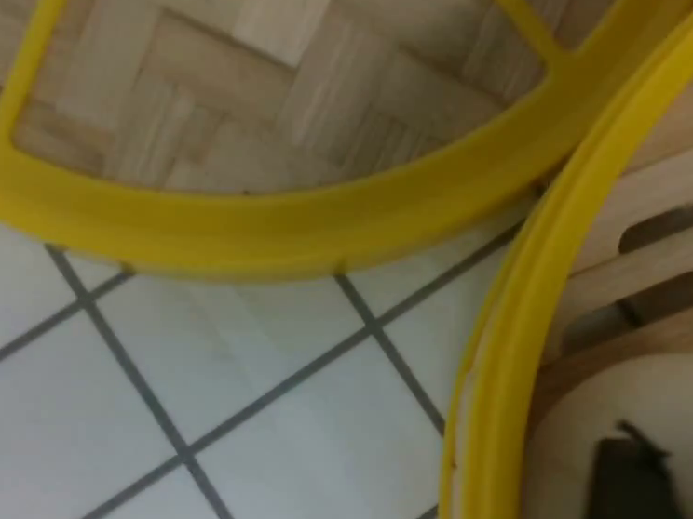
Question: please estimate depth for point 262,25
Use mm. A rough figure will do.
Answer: 166

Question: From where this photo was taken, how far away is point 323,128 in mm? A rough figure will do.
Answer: 165

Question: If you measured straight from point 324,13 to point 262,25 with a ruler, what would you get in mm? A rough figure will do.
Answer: 12

